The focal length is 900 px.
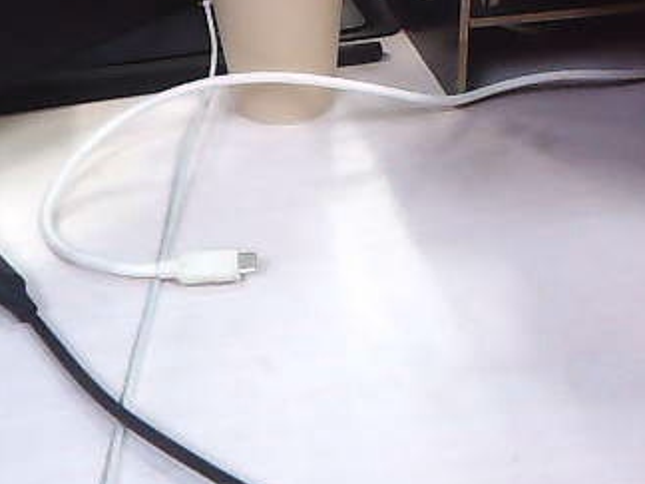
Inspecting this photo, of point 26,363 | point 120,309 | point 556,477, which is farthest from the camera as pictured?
point 120,309

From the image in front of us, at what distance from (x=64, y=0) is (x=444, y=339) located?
0.22 meters

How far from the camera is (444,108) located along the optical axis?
0.45 m

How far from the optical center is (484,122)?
17.14 inches

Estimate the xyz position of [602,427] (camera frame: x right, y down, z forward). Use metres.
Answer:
(0.085, 0.056, 0.288)

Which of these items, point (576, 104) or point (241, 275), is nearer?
point (241, 275)

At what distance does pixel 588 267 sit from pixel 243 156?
162mm

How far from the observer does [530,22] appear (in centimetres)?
43.1

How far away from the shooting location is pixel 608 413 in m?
0.29

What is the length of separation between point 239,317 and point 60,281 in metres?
0.08

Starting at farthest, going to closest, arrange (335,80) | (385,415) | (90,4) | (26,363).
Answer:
1. (335,80)
2. (90,4)
3. (26,363)
4. (385,415)

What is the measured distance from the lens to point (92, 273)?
1.167ft

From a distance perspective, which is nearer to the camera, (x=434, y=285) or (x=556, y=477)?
(x=556, y=477)

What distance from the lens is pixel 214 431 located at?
291mm

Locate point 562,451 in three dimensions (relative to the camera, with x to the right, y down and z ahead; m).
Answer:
(0.071, 0.062, 0.282)

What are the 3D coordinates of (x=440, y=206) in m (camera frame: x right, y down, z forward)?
(0.050, -0.015, 0.383)

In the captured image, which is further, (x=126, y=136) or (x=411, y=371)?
(x=126, y=136)

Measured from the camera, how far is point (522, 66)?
18.08 inches

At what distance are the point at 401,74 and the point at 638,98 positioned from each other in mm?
118

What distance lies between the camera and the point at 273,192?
39.6cm

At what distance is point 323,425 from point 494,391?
5.7 cm

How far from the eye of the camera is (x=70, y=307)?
1.117ft

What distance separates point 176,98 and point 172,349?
0.19m
